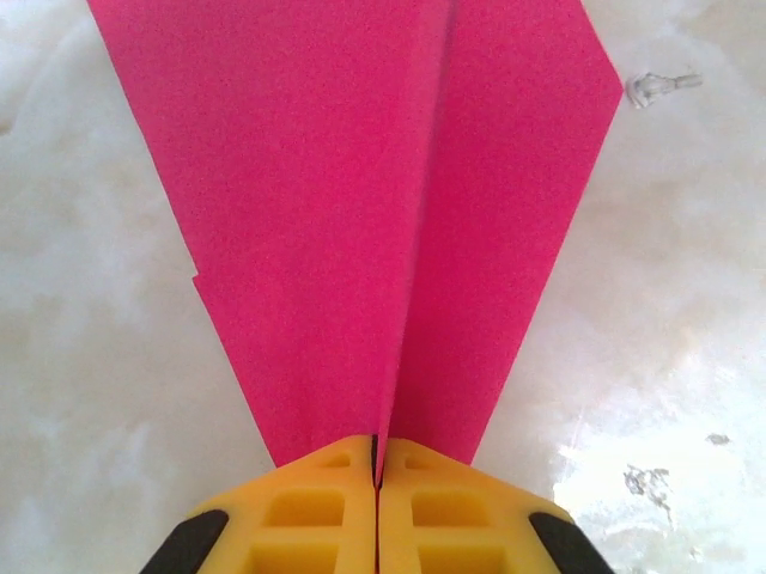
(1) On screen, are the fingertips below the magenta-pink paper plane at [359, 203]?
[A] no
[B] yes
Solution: B
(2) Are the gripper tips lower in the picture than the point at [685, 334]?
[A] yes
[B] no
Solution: A
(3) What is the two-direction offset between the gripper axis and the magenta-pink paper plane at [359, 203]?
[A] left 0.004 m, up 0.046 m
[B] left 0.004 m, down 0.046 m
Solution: A
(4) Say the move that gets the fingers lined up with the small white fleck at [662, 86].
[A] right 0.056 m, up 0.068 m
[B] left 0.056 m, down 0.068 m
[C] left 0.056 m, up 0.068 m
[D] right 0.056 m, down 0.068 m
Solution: A
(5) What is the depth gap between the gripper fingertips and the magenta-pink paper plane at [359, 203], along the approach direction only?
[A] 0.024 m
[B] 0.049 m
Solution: A
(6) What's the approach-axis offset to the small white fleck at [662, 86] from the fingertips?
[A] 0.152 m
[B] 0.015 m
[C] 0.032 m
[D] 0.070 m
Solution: C
